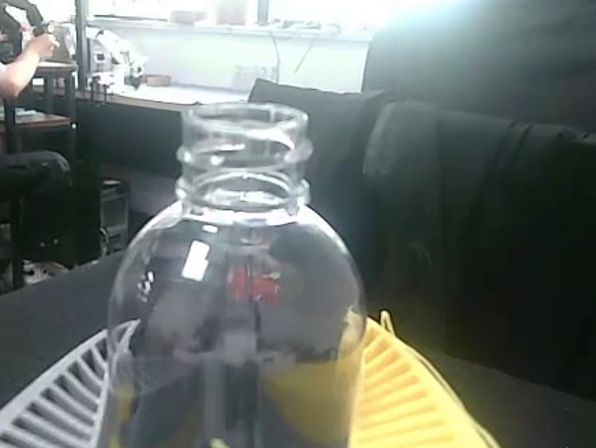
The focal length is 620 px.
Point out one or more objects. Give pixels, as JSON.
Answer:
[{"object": "clear uncapped bottle", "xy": [239, 241]}]

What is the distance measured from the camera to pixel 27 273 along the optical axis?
1.719 metres

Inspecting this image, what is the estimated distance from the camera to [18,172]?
1.454 metres

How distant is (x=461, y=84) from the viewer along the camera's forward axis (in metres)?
0.681

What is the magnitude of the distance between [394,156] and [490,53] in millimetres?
171

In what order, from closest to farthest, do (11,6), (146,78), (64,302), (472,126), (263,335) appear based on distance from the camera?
(263,335), (64,302), (472,126), (11,6), (146,78)

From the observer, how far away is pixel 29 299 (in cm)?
45.5

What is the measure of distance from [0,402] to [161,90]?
1706 millimetres

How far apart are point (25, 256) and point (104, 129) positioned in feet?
1.557

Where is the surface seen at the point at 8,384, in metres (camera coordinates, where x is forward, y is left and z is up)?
(0.357, 0.173, -0.096)

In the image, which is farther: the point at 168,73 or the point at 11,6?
the point at 168,73

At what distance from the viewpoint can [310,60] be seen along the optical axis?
206.4 centimetres

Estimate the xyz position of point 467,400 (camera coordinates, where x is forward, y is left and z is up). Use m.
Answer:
(0.410, -0.106, -0.112)

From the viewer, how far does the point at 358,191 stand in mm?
638

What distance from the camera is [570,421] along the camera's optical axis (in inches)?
15.90

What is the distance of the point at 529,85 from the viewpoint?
2.139ft

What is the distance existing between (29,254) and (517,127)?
59.23 inches

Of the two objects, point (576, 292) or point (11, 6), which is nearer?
point (576, 292)
